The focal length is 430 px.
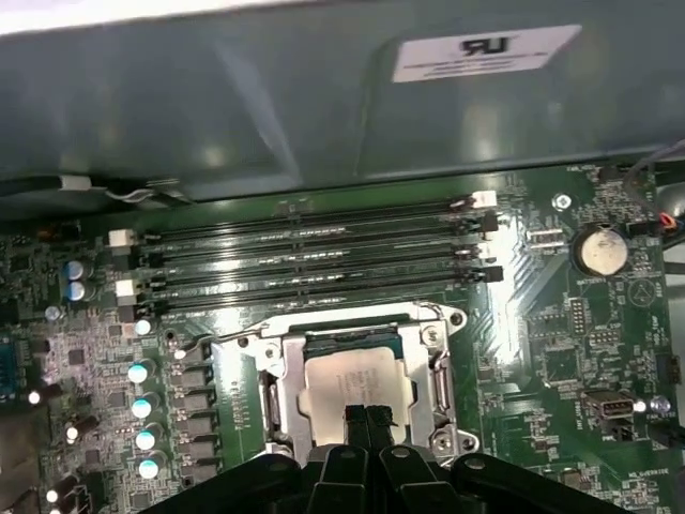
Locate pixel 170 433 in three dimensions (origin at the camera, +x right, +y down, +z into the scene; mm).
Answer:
(-75, 76, 187)

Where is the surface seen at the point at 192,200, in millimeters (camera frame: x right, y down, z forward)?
(-65, -27, 186)

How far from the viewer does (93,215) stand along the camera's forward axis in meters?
0.187

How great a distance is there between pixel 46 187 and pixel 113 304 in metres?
0.067

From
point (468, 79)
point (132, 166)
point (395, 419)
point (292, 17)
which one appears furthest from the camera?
point (395, 419)

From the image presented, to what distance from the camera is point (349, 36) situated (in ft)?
0.220

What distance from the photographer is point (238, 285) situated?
18.6cm

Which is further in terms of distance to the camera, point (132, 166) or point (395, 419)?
point (395, 419)

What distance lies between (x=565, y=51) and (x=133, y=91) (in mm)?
83

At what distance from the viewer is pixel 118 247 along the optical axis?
172mm

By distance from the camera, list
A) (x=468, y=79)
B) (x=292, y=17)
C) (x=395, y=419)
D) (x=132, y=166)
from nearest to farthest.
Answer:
1. (x=292, y=17)
2. (x=468, y=79)
3. (x=132, y=166)
4. (x=395, y=419)

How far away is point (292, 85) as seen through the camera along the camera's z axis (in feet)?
0.275

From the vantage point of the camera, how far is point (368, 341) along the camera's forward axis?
0.181 m

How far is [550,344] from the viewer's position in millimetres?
188

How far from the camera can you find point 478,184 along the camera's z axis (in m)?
0.187

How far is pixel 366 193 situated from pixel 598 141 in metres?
0.092

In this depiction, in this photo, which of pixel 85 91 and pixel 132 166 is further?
pixel 132 166

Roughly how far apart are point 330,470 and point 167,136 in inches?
3.69

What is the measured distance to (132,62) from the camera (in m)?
0.071

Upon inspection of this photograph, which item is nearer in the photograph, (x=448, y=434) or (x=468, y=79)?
(x=468, y=79)

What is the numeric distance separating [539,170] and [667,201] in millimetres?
72

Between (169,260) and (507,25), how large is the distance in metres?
0.158

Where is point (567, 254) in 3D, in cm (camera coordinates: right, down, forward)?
(10.1, -0.3, 18.8)
